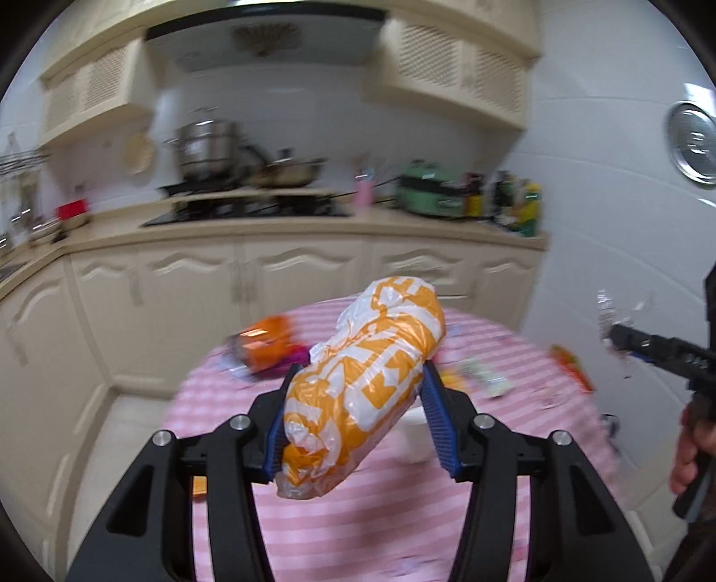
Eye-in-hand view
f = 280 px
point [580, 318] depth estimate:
0.85 m
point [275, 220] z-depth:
0.79 m
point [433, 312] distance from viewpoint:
0.13 m
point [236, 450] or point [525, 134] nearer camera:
point [236, 450]
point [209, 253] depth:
0.77 m
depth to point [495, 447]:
0.06 m
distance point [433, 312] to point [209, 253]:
0.83 m
